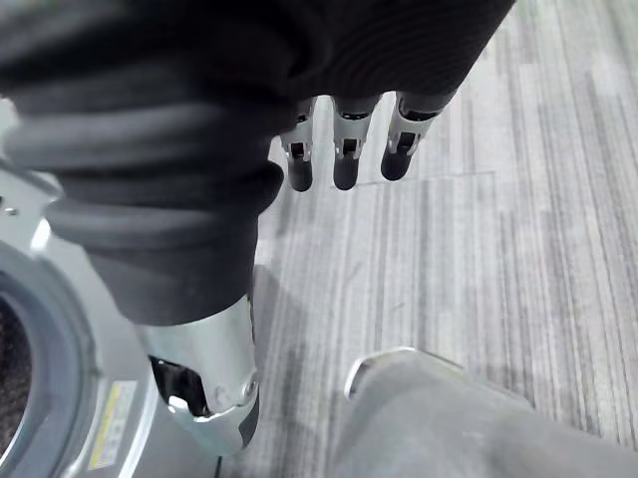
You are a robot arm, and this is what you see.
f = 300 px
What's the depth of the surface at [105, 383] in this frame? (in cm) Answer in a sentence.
The surface at [105, 383] lies at roughly 36.5 cm from the camera.
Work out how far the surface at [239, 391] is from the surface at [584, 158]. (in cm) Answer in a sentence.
Measured in 3D, the distance from the surface at [239, 391] to the surface at [584, 158] is 65.1 cm.
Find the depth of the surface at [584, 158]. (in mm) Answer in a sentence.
Looking through the camera, the surface at [584, 158] is about 490 mm away.
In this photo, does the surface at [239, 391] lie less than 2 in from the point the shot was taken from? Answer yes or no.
No.
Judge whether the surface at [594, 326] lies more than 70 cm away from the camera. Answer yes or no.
No.
